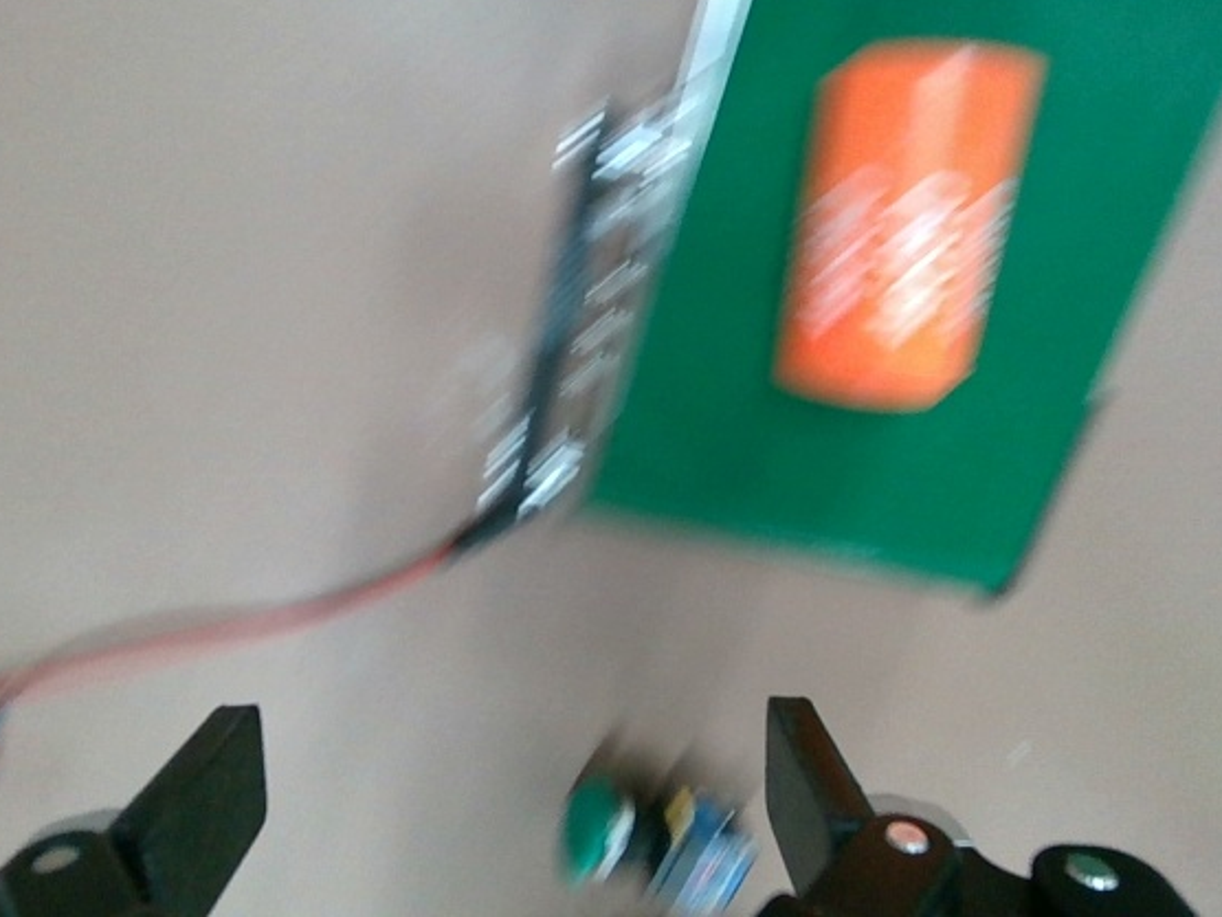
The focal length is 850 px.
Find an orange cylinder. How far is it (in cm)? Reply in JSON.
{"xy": [921, 130], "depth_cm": 22.0}
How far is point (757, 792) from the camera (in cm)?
39.0
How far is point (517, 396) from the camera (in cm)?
32.2
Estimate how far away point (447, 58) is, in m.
0.28
